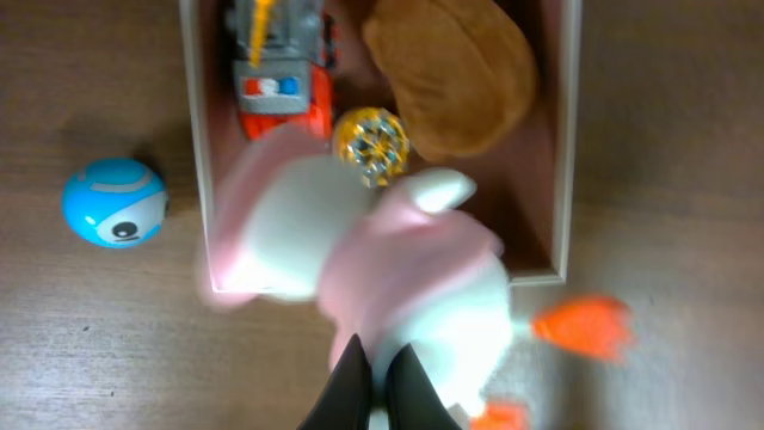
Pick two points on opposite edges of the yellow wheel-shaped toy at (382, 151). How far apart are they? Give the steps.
Real size ~ 5.6 cm
Edge pixels: (346, 114), (402, 172)
Apparent size = sqrt((402 - 346)**2 + (172 - 114)**2) = 81 px
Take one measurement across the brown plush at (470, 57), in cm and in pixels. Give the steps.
Real size ~ 7.6 cm
Edge pixels: (394, 92), (522, 34)
Apparent size = sqrt((522 - 394)**2 + (92 - 34)**2) = 141 px
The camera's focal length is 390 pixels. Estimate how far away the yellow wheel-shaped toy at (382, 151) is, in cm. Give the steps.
Distance from the camera = focal length * real size / apparent size = 390 * 5.6 / 81 = 27.0 cm
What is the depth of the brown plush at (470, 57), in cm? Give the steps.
Distance from the camera = focal length * real size / apparent size = 390 * 7.6 / 141 = 21.0 cm
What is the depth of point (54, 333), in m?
0.30
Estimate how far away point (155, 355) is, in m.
0.31
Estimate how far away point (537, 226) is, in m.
0.24
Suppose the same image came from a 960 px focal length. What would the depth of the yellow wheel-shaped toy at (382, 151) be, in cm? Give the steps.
Distance from the camera = focal length * real size / apparent size = 960 * 5.6 / 81 = 66.4 cm
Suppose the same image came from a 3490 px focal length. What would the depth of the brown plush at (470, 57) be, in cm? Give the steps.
Distance from the camera = focal length * real size / apparent size = 3490 * 7.6 / 141 = 188.1 cm
